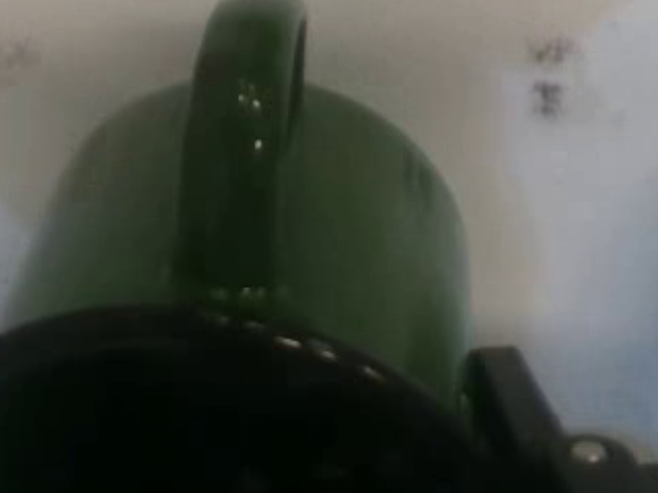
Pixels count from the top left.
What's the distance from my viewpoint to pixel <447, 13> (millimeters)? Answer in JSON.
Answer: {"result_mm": 237}
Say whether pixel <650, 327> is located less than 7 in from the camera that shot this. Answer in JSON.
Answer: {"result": false}
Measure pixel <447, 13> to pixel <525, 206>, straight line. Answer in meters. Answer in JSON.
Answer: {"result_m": 0.041}
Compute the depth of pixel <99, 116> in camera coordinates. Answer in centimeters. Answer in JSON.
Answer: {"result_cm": 24.8}
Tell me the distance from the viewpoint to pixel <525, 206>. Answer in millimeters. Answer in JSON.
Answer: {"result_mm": 247}
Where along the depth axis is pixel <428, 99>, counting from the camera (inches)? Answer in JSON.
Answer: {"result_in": 9.5}
